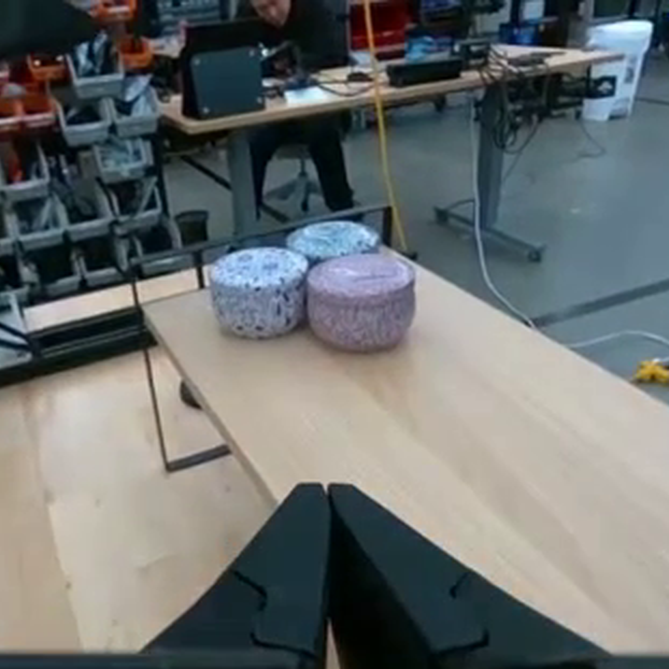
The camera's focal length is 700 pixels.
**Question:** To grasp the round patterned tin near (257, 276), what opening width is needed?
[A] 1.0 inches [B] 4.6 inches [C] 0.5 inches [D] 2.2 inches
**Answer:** [D]

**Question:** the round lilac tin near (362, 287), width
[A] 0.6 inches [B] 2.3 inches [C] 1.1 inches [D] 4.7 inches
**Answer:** [B]

